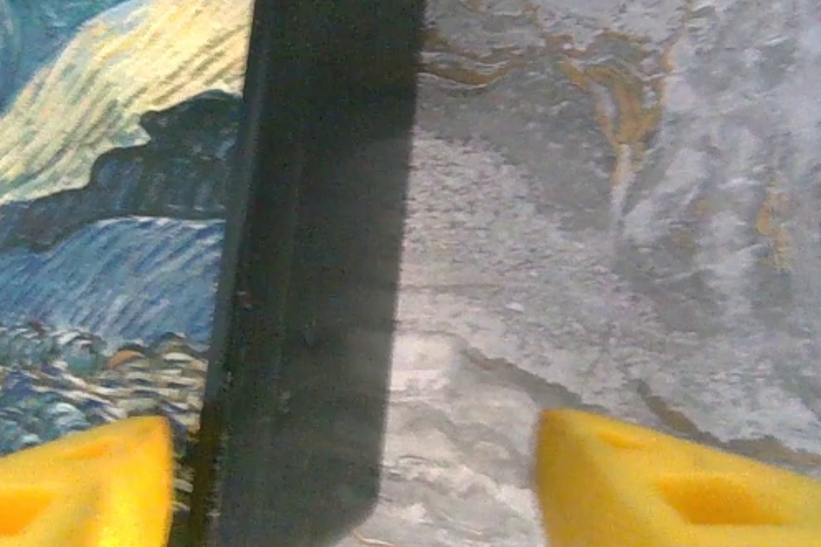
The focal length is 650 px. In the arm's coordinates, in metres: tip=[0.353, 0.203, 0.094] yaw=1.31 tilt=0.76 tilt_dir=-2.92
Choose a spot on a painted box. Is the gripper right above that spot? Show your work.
Painted box: at (17, 134)
Going straight down, the gripper lands at: (476, 401)
Offset right in the picture: about -0.059 m
Offset up in the picture: about 0.051 m
Picture right, in the arm's axes = (cos(yaw), sin(yaw)) = (cos(1.31), sin(1.31)) = (0.258, 0.966)
Picture up, in the arm's axes = (-sin(yaw), cos(yaw)) = (-0.966, 0.258)
Move = offset right * picture right + offset up * picture up = -0.059 * (0.258, 0.966) + 0.051 * (-0.966, 0.258) = (-0.064, -0.044) m
Goal = tip + move = (0.353, 0.203) + (-0.064, -0.044) = (0.289, 0.159) m
Distance to move = sqrt((-0.064)^2 + (-0.044)^2) = 0.078 m
Lined up (within 0.02 m)? 0.078 >= 0.02, so no
